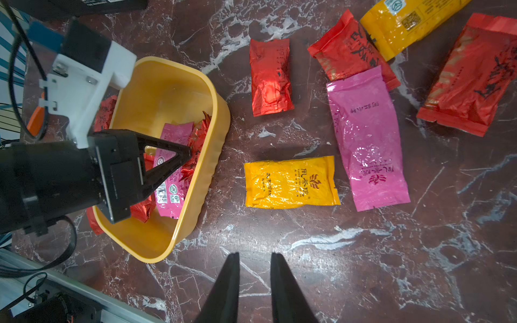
Depth aside, aligning with the box @ (221, 117) needs a move of 4 centimetres left and 3 centimetres up.
In the photo, the yellow tea bag @ (291, 182) is found to the right of the gripper.
The forward distance from the fingertips along the gripper's pointing direction to the box @ (221, 117) is 17 centimetres.
Along the tool axis, the yellow tea bag @ (291, 182) sits beyond the tool tip by 12 centimetres.
